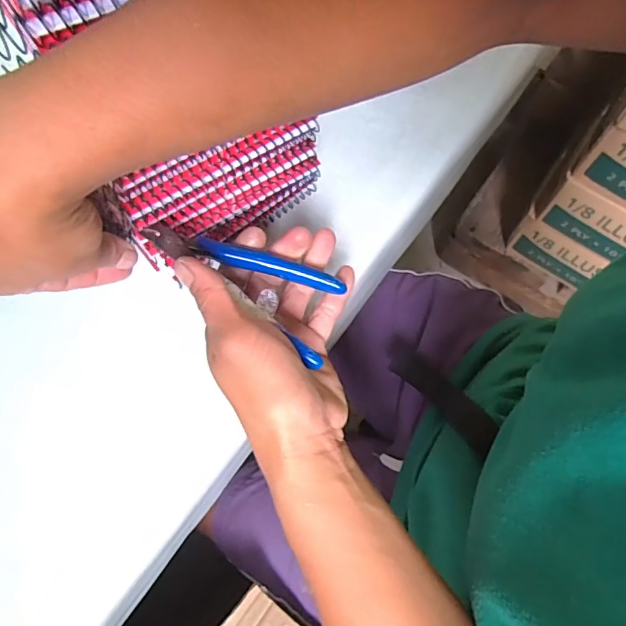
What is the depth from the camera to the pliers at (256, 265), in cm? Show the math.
Edge pixels: (144, 228), (321, 368)
True size across the line of sight ≈ 12.6 cm
Size in pixels = √((321 - 144)² + (368 - 228)²) = 226 px
Focal length ≈ 460 px
Depth = focal length · true size / size in pixels = 460 · 12.6 / 226 = 25.6 cm
